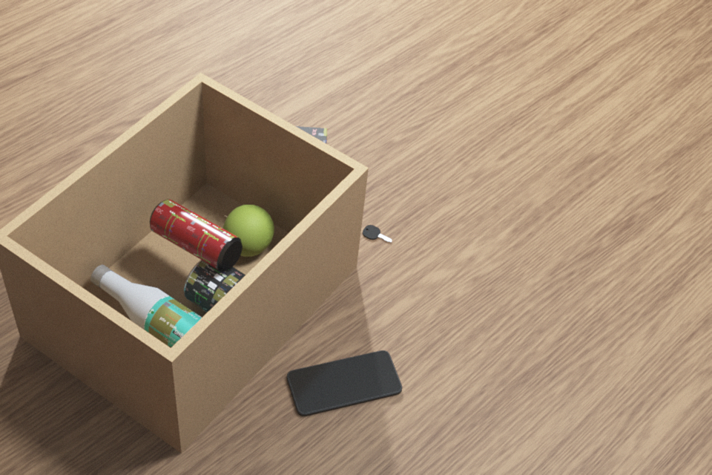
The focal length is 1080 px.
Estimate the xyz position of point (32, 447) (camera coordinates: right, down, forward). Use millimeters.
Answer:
(-424, 275, 1409)

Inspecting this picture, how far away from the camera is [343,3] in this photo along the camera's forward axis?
2.045m

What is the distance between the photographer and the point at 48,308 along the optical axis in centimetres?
138.1

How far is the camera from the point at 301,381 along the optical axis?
4.902ft

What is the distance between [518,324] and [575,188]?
307 millimetres

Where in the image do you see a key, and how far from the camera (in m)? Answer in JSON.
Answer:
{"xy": [374, 233], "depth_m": 1.681}

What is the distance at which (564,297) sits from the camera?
163.2cm

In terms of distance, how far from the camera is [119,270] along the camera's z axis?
5.248ft

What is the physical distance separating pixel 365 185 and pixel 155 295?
33.1 cm

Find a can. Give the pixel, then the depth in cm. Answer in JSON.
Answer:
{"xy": [196, 234], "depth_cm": 149.4}

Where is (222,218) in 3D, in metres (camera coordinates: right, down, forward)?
(-0.209, -0.030, 1.678)

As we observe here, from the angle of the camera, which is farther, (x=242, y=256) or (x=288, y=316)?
(x=242, y=256)

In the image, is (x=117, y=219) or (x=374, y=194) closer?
(x=117, y=219)

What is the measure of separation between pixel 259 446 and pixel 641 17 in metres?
1.176

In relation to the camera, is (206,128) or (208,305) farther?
(206,128)

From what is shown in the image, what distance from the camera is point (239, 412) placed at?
146.5cm

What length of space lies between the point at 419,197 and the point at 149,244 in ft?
1.432

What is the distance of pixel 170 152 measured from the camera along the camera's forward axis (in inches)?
62.35

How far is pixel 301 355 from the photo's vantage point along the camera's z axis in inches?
60.25
